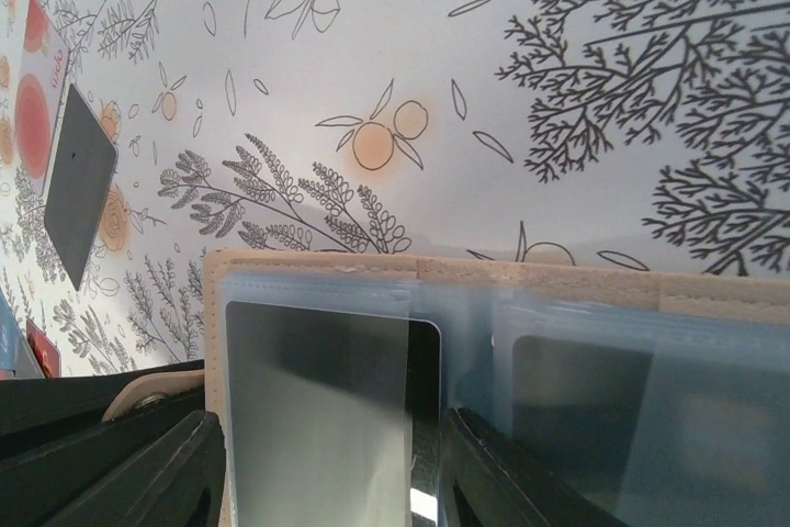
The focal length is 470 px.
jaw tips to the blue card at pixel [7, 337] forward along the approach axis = 20.2 centimetres
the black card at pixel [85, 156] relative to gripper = 11.5 centimetres left / 2.6 centimetres up / 13.8 centimetres forward
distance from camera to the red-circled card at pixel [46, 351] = 27.9 centimetres
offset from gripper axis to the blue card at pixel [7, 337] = 23.7 centimetres left / 11.7 centimetres down
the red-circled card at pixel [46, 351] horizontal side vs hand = left
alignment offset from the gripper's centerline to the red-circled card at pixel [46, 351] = 17.4 centimetres left / 9.4 centimetres down
